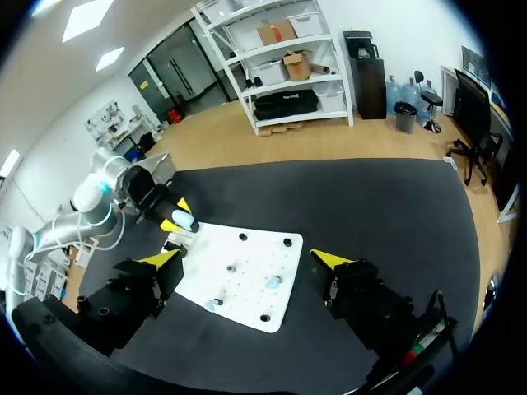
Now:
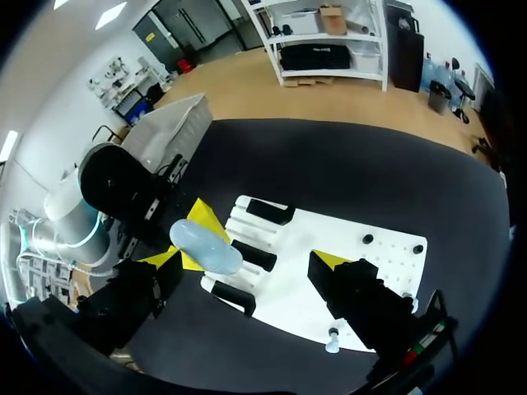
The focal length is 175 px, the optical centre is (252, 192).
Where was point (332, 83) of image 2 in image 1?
[302, 127]
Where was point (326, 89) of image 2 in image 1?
[297, 133]
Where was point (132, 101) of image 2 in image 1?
[125, 148]
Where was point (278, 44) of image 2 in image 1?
[253, 96]
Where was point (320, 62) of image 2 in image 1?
[290, 108]
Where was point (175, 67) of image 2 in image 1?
[166, 117]
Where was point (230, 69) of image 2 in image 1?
[214, 121]
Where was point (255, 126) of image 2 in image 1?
[199, 174]
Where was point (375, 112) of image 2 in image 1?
[341, 148]
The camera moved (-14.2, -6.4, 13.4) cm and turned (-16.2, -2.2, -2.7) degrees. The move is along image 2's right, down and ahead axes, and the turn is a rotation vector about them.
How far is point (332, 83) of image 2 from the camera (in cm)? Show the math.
In image 1: (302, 127)
Lens distortion: too large to triangulate
Depth ≈ 139.8 cm
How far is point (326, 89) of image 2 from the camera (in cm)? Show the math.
In image 1: (297, 133)
Lens distortion: too large to triangulate
Depth ≈ 138.9 cm
